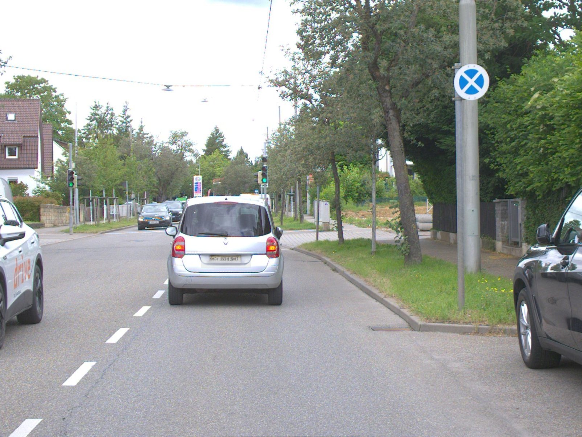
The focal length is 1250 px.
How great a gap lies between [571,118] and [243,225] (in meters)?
7.30

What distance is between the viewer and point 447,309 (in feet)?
49.4

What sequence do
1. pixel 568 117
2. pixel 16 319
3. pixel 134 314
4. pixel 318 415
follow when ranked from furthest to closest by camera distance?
1. pixel 568 117
2. pixel 134 314
3. pixel 16 319
4. pixel 318 415

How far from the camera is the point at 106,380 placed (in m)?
10.9

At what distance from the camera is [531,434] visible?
833 cm

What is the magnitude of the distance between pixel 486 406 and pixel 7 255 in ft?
19.2

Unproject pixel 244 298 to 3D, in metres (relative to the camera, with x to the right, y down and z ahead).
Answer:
(-0.65, 1.13, 17.74)

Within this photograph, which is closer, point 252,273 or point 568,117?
point 252,273

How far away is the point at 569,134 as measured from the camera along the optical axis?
21.9 meters

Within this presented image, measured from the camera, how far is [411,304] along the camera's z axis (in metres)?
17.3

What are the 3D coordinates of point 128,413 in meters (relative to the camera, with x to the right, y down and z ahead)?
(-1.19, 1.42, 9.15)

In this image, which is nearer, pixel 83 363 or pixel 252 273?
pixel 83 363

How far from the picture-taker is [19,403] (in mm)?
9642

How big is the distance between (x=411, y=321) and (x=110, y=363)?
521 centimetres

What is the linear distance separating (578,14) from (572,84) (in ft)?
32.1

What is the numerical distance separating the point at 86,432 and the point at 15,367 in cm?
356

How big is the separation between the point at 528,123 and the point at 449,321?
35.7 ft

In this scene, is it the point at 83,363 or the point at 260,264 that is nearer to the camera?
the point at 83,363

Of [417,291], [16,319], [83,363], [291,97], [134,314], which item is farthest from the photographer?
[291,97]

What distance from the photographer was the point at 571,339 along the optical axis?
11.6 metres

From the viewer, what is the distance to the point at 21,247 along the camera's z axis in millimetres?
13891

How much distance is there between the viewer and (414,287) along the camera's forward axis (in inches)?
745

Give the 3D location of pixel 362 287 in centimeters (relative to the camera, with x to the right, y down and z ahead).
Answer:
(128, 122, 2213)
